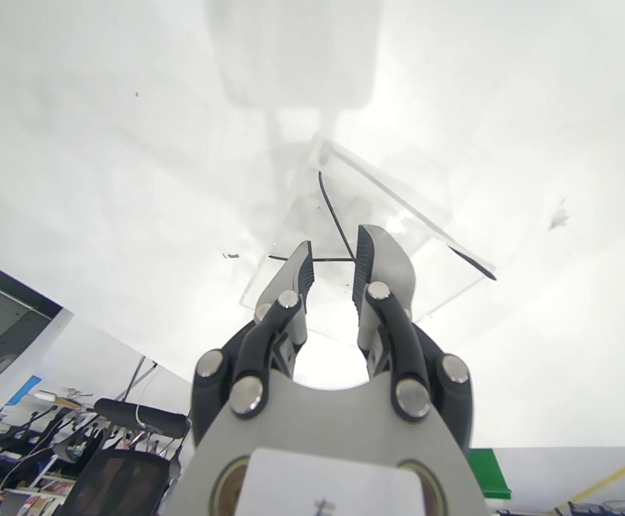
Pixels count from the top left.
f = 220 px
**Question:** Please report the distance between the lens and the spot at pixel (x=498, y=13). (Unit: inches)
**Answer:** about 3.1 in

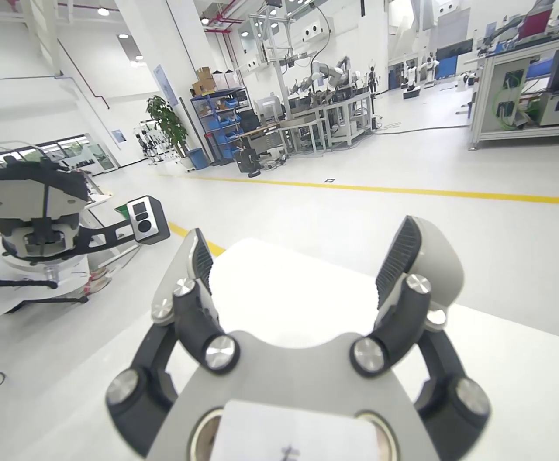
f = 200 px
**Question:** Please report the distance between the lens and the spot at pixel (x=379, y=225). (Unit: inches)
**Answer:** about 66.2 in

